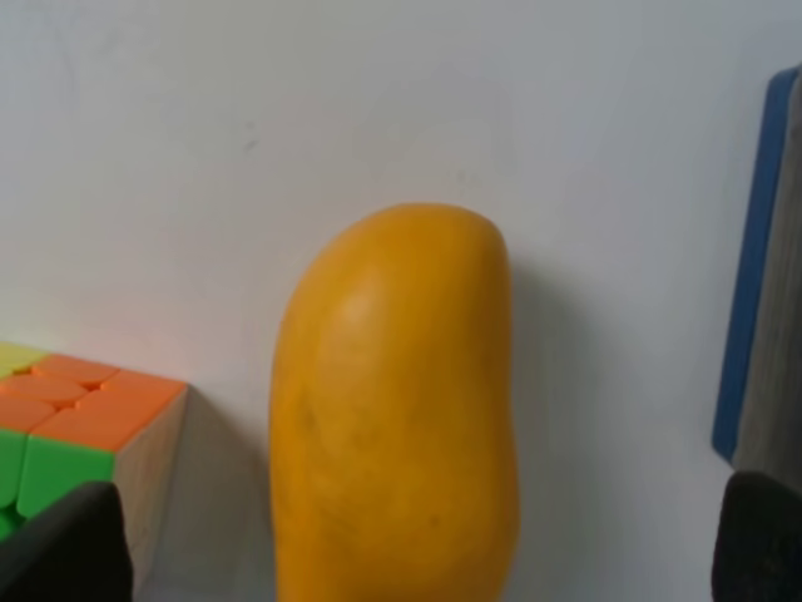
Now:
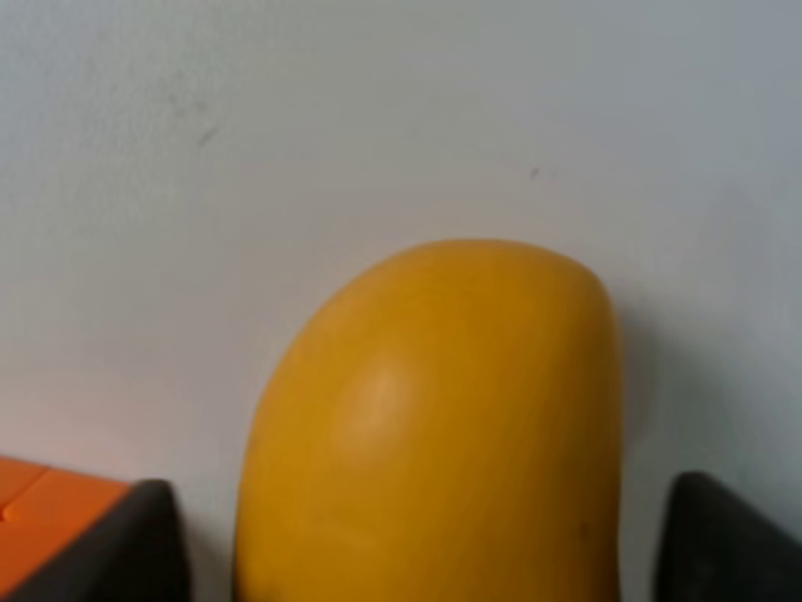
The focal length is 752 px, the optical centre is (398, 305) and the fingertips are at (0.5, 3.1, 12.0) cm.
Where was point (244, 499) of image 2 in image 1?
[280, 354]
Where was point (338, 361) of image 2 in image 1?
[341, 267]
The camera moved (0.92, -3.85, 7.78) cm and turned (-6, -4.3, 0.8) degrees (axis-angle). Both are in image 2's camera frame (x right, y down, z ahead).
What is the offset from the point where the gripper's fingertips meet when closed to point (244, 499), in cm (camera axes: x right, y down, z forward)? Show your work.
Same point in image 1: (280, 354)
Lens distortion: small
With the camera's turn undone = (280, 354) rotated by (6, 4.3, -0.8) degrees = (338, 276)
Disparity in y = 276 - 499 = -223 px
Pixels from centre = 276 - 305 = -29 px
Depth = (focal length × move down - pixels from centre × move ahead) / disparity = (752 × (-3.85) - (-29) × 7.78) / (-223) = (-2895.2 - (-225.62)) / (-223) = -2669.58 / (-223) = 12.0 cm
Right of the camera = (x - centre x) × depth / focal length = (244 - 398) × 12.0 / 752 = -2.5 cm
Down from the camera = (y - centre y) × depth / focal length = (499 - 305) × 12.0 / 752 = 3.1 cm
Offset = (right, down, depth) - fingertips = (-2.5, 3.1, 12.0) - (0.5, 3.1, 12.0) = (-3.0, 0.0, 0.0) cm
Between the fingers? maybe
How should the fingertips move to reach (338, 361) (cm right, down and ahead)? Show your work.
Same point in image 1: (341, 267)
Lens distortion: small
With the camera's turn undone = (341, 267) rotated by (6, 4.3, -0.8) degrees = (396, 188)
Disparity in y = 188 - 361 = -173 px
Pixels from centre = 188 - 305 = -117 px
Depth = (focal length × move down - pixels from centre × move ahead) / disparity = (752 × (-3.85) - (-117) × 7.78) / (-173) = (-2895.2 - (-910.26)) / (-173) = -1984.94 / (-173) = 11.5 cm
Right of the camera = (x - centre x) × depth / focal length = (338 - 398) × 11.5 / 752 = -0.9 cm
Down from the camera = (y - centre y) × depth / focal length = (361 - 305) × 11.5 / 752 = 0.9 cm
Offset = (right, down, depth) - fingertips = (-0.9, 0.9, 11.5) - (0.5, 3.1, 12.0) = (-1.4, -2.2, -0.5) cm
Between the fingers? no
